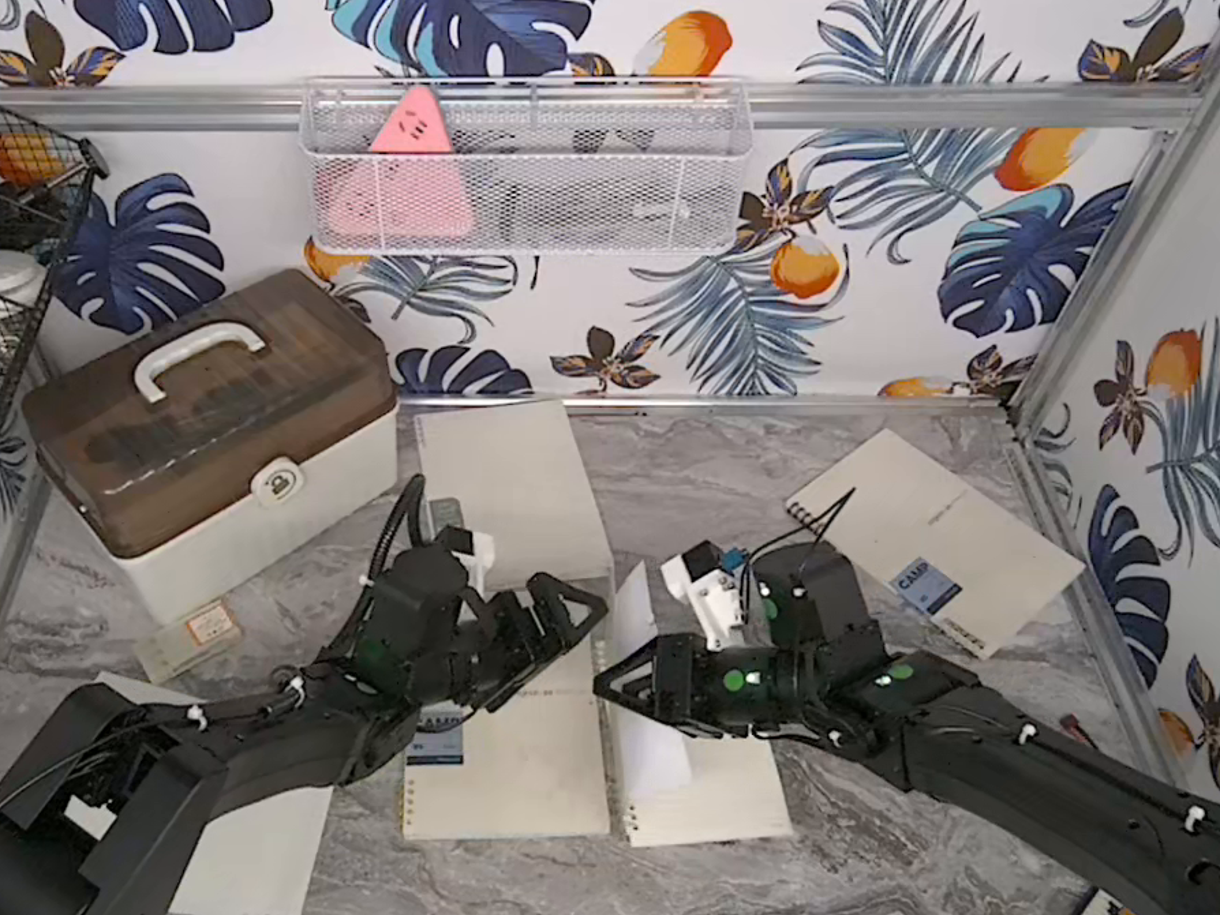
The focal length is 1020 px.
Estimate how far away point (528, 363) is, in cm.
123.9
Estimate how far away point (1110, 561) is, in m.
1.119
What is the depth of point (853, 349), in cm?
122.0
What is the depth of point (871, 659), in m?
0.685
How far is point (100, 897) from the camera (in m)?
0.467
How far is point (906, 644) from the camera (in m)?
1.032
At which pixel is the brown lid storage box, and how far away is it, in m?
(154, 434), 0.991 m
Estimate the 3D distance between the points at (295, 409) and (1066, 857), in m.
0.715
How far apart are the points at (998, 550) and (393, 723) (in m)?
0.746
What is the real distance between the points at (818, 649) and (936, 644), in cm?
43.2
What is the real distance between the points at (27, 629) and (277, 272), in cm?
44.9
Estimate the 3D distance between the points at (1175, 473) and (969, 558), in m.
0.205
